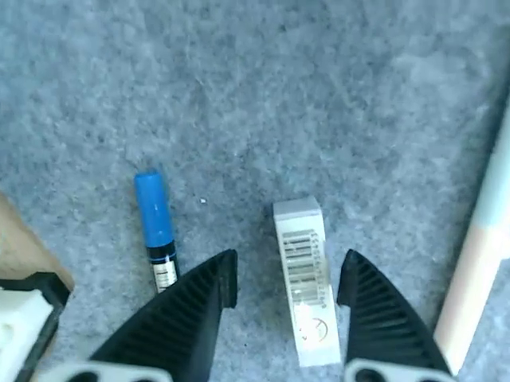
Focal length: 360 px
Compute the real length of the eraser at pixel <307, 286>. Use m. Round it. 0.06 m, roughly.
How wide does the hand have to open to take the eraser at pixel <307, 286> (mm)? Close to 15 mm.
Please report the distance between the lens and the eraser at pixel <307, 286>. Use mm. Approximately 123 mm.
